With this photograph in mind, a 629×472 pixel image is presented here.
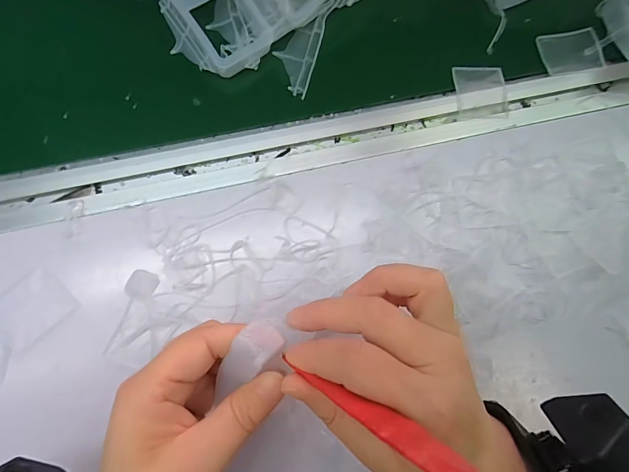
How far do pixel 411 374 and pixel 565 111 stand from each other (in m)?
0.302

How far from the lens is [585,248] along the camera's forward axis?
11.04 inches

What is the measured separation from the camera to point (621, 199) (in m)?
0.294

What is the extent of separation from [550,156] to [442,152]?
94 millimetres

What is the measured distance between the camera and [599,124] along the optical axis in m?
0.313

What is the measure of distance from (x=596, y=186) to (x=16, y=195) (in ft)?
1.550

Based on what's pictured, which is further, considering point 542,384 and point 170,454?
point 542,384

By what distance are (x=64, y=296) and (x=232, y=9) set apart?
10.66 inches

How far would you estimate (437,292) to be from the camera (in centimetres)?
16.3

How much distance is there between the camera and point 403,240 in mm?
278

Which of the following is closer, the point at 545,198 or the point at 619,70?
the point at 545,198

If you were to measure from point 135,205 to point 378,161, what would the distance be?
19.5 cm

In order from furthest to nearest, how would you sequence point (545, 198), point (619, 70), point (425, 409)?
point (619, 70) > point (545, 198) > point (425, 409)

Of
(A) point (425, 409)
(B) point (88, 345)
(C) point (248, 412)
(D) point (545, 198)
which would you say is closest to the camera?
(A) point (425, 409)

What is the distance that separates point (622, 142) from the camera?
31.2 centimetres

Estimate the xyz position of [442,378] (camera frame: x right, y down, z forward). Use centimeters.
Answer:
(5.4, 6.0, 14.8)

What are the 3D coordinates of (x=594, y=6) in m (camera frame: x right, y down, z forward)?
(0.265, -0.217, 0.327)

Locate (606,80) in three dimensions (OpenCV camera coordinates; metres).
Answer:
(0.271, -0.144, 0.321)

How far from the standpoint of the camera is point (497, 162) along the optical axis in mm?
291

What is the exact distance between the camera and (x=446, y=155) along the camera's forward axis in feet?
0.954

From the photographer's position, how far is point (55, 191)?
0.280 metres

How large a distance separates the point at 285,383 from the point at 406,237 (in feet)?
0.517

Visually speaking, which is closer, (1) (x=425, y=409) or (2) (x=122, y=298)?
(1) (x=425, y=409)
